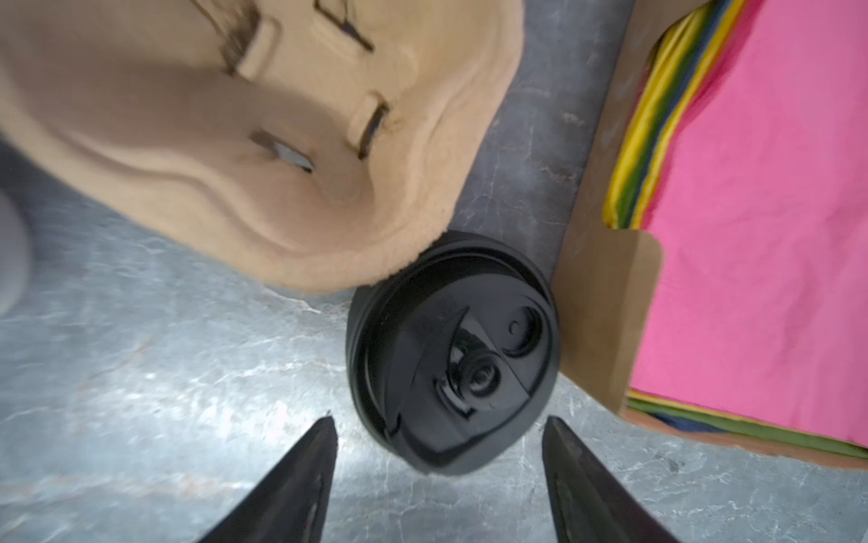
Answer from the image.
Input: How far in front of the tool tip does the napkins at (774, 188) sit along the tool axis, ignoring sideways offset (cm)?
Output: 6.0 cm
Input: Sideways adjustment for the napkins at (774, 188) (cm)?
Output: 13.8 cm to the right
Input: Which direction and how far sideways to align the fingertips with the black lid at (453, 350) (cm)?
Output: 0.6 cm to the right
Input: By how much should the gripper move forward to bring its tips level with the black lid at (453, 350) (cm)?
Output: 1.7 cm
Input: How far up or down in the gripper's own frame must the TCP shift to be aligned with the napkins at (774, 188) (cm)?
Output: 5.7 cm up
